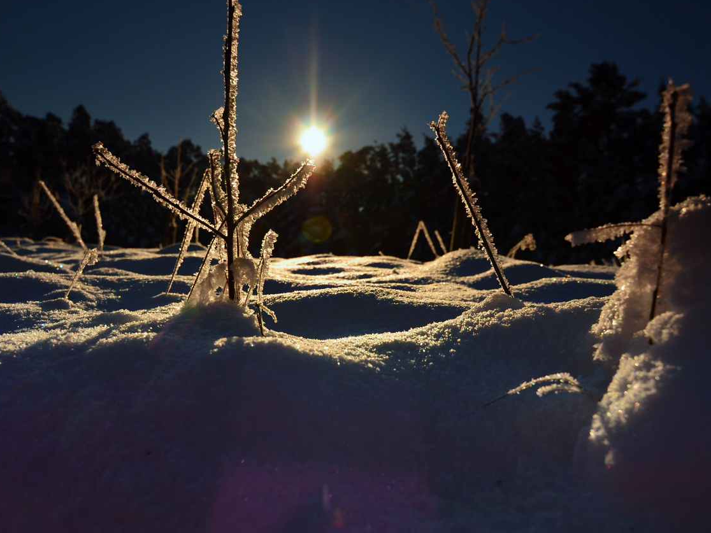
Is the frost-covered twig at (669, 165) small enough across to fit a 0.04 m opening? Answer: Yep.
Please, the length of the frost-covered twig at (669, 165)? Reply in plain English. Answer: 0.17 m, roughly.
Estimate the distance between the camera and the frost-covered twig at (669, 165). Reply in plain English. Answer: Looks like 0.39 m.
